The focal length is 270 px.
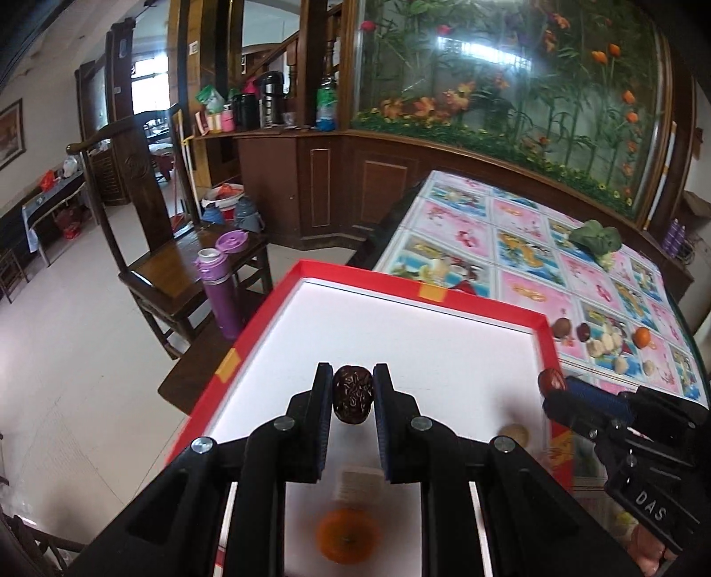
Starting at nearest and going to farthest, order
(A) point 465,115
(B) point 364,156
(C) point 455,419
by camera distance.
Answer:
(C) point 455,419 < (A) point 465,115 < (B) point 364,156

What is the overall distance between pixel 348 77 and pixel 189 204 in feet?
3.197

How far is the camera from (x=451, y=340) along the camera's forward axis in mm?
235

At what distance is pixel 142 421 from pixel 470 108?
1997 mm

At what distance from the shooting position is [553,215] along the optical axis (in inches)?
20.45

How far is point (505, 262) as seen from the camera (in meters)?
0.366

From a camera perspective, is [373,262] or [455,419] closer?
[455,419]

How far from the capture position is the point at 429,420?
0.081 metres

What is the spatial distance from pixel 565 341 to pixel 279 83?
1.831m

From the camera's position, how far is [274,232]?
1.648 meters

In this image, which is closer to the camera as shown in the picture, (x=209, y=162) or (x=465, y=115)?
(x=465, y=115)

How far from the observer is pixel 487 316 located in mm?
248

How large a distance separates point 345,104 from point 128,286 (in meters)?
1.273

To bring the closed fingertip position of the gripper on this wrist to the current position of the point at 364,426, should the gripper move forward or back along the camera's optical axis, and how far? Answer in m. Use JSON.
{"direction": "forward", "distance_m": 0.043}

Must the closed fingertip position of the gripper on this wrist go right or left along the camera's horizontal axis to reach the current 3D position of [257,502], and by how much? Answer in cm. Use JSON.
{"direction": "left", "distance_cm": 2.2}

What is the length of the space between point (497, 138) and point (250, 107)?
4.374ft

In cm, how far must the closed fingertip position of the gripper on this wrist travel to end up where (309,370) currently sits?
8.6

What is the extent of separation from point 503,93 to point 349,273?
1345mm

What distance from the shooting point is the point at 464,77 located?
0.892m

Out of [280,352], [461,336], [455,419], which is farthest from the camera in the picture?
[461,336]

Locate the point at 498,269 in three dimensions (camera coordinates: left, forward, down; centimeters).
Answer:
(-20.7, 35.1, -4.4)

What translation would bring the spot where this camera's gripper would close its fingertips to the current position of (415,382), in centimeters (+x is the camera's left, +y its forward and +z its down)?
(-4.9, 7.1, 2.9)

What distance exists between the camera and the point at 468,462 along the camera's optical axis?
6.6cm

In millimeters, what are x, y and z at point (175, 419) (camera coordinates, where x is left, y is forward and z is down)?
(672, 807, 450)

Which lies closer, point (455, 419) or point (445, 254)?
point (455, 419)

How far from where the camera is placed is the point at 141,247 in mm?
1670

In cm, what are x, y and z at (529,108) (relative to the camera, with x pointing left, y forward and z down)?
(-85.4, 87.4, -92.8)
